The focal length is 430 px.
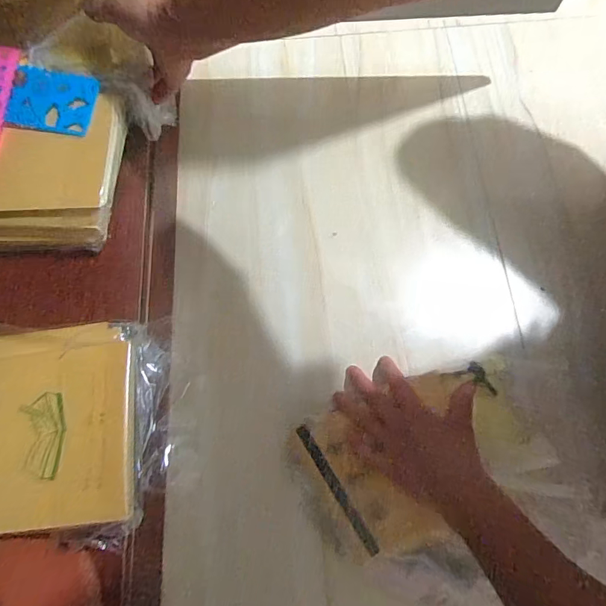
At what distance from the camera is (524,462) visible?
0.435 meters

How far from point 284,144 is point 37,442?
0.523 metres

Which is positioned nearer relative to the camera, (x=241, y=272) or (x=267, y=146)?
(x=241, y=272)

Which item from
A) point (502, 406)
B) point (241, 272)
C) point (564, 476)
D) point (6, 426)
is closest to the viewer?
point (6, 426)

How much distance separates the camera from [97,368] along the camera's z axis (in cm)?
35.7

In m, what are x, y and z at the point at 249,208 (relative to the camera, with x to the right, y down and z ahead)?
(-0.070, -0.123, 0.551)

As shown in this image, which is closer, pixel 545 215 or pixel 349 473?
pixel 349 473

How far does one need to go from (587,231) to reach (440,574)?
0.442m

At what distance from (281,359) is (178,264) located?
0.552ft

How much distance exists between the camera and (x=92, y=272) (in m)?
0.429

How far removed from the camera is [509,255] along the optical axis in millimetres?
567

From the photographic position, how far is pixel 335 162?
22.35 inches

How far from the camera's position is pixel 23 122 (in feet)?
1.386

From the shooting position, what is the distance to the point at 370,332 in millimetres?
520

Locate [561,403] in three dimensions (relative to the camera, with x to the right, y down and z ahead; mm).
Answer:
(266, 103, 470)

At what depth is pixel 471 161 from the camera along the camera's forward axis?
596mm

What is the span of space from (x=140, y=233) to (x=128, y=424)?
20.0 cm

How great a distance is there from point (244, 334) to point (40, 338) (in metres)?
0.206

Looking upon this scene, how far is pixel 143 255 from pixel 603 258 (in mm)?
549

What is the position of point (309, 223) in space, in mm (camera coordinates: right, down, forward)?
(8, -104, 556)

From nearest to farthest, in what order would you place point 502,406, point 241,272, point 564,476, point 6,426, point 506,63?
point 6,426 < point 564,476 < point 502,406 < point 241,272 < point 506,63

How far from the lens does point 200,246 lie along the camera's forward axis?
53.0 centimetres

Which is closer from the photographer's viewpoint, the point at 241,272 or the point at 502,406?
the point at 502,406
